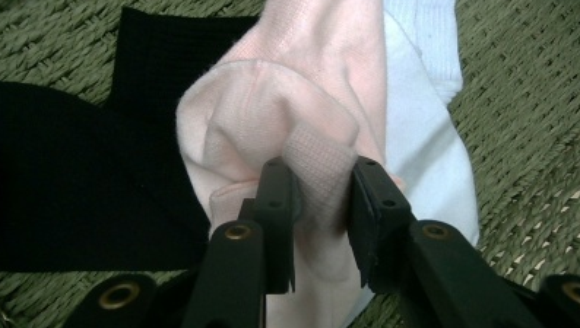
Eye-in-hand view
> Please tell me the depth of the white sock at pixel <428, 140> as seen from the camera. [centimetres]
16.0 cm
> How much more distant than the point at <101, 302> is the point at <344, 150>? [centimetres]
3.5 cm
> Which lies at the greater depth: the pink sock at pixel <272, 111> or the point at <24, 263>?
the point at <24, 263>
> Checking: how far is the point at <135, 22> from my camera right now? [centimetres]
14.1 cm
> Compute the depth of the point at <401, 19> in camera coordinates. [centimetres]
15.8 cm
> What is the depth separation between the point at <203, 152> and the point at <487, 13>, the farther of the two? [centimetres]
9.1 cm
